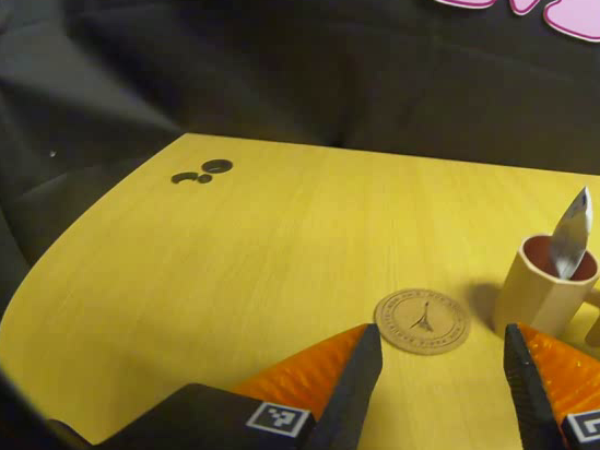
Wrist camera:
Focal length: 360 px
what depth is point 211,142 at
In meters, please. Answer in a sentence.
It's about 0.665 metres away.
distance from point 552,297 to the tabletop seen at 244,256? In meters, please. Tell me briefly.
Around 0.314 metres.
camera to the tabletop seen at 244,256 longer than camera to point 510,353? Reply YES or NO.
YES
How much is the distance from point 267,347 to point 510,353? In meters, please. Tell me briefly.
Approximately 0.218 metres.
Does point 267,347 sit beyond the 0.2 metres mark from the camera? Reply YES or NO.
YES
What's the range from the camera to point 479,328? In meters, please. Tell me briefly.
Roughly 0.290 metres.
